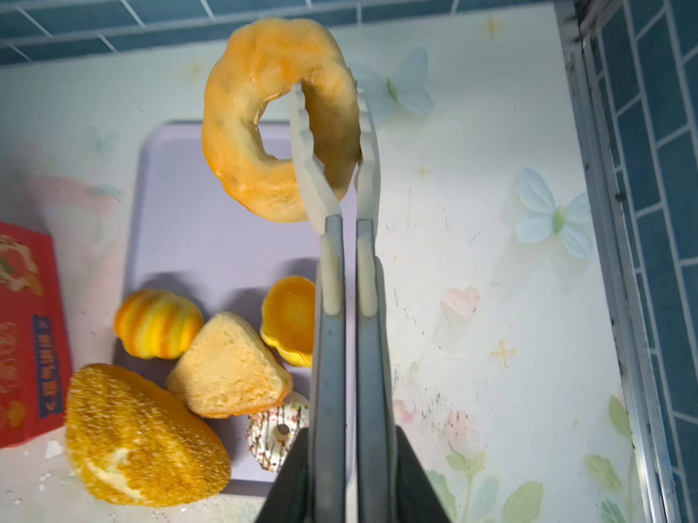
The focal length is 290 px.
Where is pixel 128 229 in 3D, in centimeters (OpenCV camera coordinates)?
(-26.6, -3.5, 35.6)

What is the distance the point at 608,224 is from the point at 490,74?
231 millimetres

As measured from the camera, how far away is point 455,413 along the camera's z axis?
311 millimetres

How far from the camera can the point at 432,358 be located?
1.054ft

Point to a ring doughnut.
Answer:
(238, 135)

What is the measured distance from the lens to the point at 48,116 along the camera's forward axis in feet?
1.261

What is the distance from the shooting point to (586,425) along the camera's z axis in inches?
12.01

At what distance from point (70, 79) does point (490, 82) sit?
1.765 feet

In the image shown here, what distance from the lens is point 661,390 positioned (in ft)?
1.134

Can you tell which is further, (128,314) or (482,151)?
(482,151)

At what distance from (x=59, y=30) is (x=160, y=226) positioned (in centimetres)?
27.4

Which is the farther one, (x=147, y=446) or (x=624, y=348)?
(x=624, y=348)

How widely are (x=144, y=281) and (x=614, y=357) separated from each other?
531 mm

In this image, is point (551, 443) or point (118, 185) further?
point (118, 185)

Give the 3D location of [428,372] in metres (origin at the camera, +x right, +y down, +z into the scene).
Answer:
(0.086, 0.114, 0.319)

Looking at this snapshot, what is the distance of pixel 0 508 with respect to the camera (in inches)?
12.29

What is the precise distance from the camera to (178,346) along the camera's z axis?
303 mm

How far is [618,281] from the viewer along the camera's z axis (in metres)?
0.367
